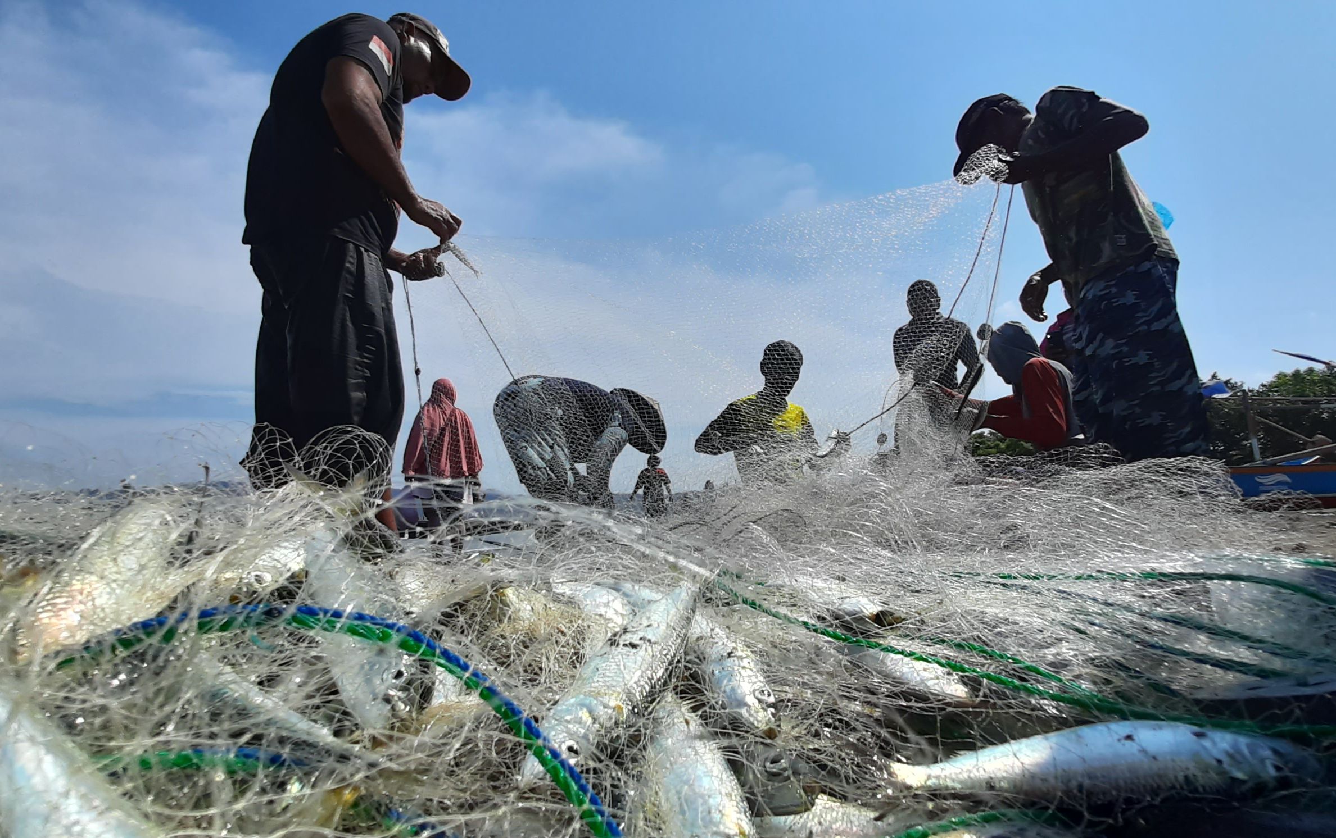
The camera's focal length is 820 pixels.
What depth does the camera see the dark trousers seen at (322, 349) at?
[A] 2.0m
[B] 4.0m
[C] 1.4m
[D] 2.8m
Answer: [A] 2.0m
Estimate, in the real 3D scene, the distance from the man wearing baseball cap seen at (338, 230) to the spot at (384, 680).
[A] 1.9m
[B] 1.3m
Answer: [B] 1.3m
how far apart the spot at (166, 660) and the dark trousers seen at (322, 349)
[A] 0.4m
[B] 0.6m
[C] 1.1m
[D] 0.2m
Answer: [C] 1.1m
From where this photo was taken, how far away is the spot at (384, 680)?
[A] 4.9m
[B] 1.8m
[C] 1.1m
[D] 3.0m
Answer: [C] 1.1m
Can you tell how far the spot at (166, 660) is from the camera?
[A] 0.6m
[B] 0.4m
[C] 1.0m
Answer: [C] 1.0m
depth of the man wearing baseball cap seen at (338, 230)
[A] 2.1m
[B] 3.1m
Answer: [A] 2.1m
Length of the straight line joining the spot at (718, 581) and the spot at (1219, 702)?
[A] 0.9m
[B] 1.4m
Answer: [A] 0.9m
